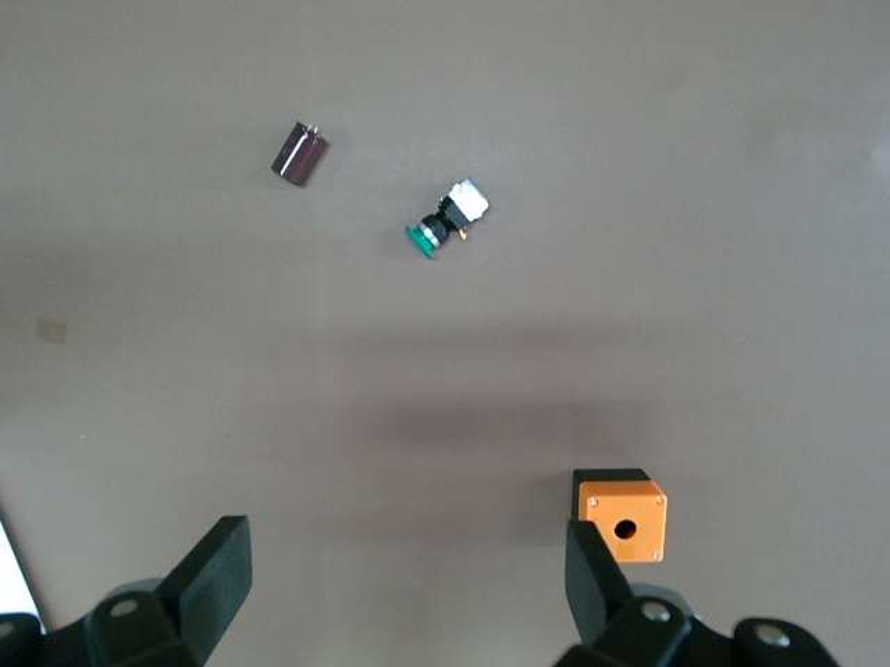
The orange box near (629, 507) is located 0.412 metres from the end effector's fingertips.
